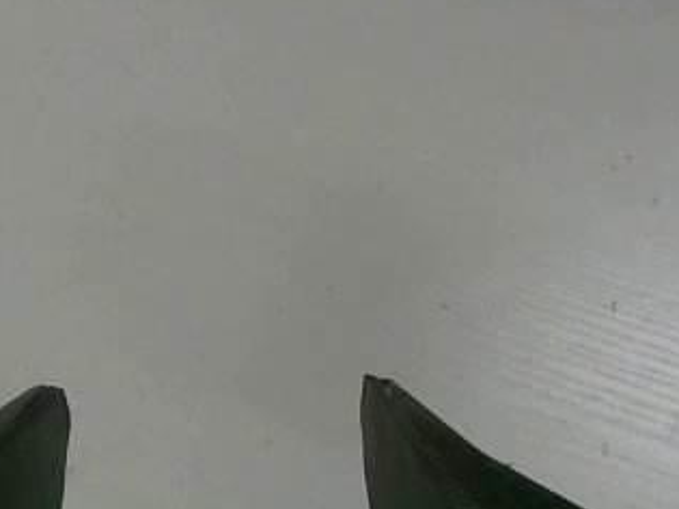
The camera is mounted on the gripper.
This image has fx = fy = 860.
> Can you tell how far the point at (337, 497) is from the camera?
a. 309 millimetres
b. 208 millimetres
a. 309 millimetres
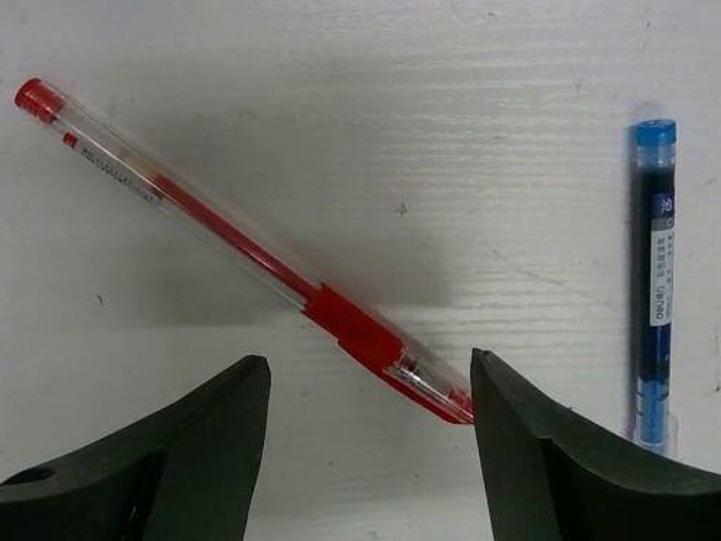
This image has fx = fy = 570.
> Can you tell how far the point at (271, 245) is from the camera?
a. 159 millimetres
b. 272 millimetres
a. 159 millimetres
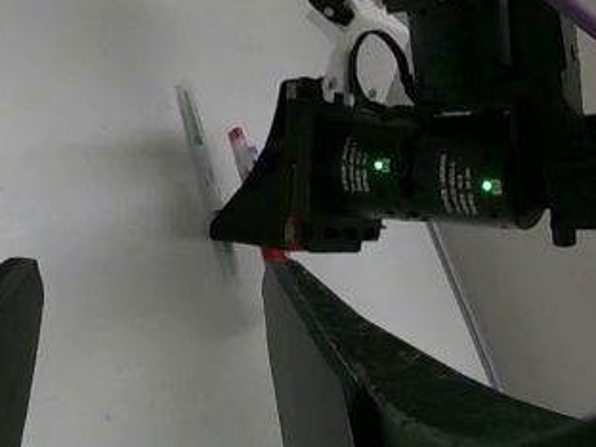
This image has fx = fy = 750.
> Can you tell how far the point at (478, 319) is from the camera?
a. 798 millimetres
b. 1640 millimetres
a. 798 millimetres
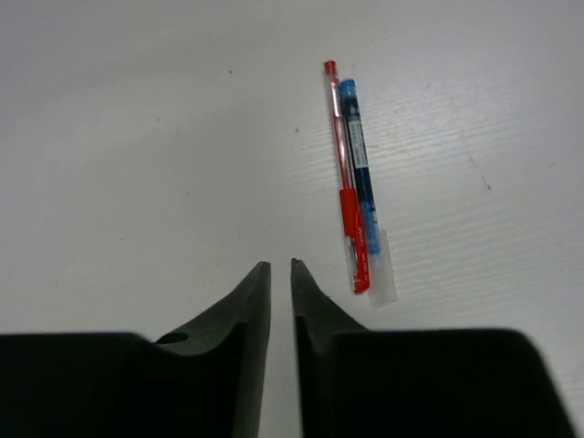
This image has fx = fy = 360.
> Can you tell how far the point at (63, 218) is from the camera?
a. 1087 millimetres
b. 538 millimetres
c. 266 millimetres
c. 266 millimetres
